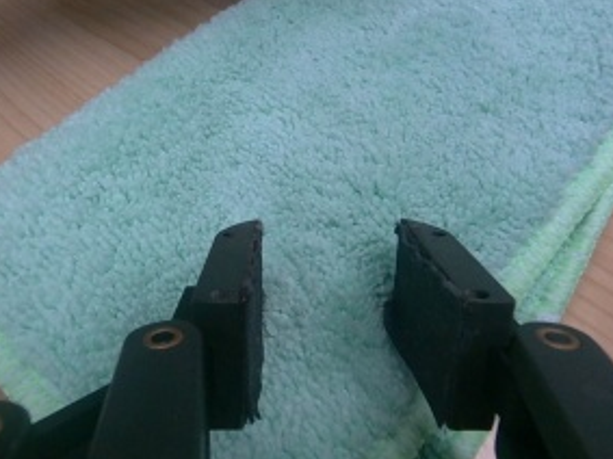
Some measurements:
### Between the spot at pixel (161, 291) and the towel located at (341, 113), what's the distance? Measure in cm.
7.0cm

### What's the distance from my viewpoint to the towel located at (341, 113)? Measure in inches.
5.2in

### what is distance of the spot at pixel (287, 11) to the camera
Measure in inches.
6.6in

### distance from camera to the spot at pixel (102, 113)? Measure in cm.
13.9cm

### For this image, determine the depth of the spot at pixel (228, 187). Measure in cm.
11.6cm

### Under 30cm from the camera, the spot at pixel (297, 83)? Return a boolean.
true

